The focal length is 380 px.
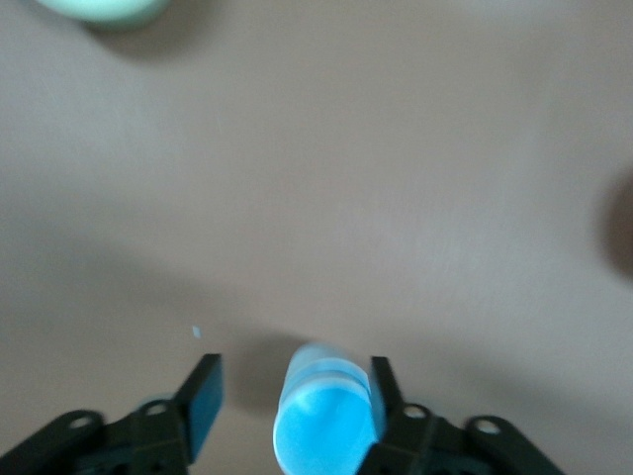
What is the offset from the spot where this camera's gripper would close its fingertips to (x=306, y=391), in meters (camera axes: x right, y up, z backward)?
(0.001, -0.038, -0.093)

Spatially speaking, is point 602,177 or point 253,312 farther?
point 602,177

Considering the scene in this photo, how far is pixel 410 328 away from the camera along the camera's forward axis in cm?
37.5

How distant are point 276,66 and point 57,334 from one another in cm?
31.6

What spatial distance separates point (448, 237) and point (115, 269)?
1.034ft

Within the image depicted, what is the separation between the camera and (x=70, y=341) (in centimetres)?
34.6

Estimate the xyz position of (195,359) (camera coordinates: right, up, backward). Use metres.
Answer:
(-0.116, -0.110, -0.357)

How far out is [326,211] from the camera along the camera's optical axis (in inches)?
14.31

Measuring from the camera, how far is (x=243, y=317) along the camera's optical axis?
0.360 m

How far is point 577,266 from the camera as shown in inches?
15.29

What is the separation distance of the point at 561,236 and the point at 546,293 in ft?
0.197

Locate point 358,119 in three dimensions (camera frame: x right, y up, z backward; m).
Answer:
(0.037, 0.116, -0.363)

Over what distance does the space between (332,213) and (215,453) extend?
0.835 feet

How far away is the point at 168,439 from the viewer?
96mm

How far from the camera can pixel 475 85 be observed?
0.372 metres

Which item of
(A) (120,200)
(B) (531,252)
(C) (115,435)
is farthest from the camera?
(B) (531,252)

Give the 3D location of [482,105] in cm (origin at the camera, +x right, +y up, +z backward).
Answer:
(15.9, 13.4, -37.4)

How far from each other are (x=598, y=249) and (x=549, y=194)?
79 mm

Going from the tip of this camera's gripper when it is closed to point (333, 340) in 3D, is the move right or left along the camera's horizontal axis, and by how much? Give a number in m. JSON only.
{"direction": "right", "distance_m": 0.024}

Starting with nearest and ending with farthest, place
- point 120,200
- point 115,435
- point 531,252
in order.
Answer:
1. point 115,435
2. point 120,200
3. point 531,252

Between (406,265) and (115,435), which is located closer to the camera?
(115,435)

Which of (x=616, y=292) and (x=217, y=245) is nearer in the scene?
(x=217, y=245)

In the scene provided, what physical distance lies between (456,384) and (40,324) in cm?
39.7

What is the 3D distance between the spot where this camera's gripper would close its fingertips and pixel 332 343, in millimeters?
208

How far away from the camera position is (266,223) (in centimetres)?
35.9

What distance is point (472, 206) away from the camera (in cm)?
37.6

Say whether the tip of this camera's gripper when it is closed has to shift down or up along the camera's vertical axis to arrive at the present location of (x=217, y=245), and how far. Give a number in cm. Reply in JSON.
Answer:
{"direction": "up", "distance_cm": 5.8}
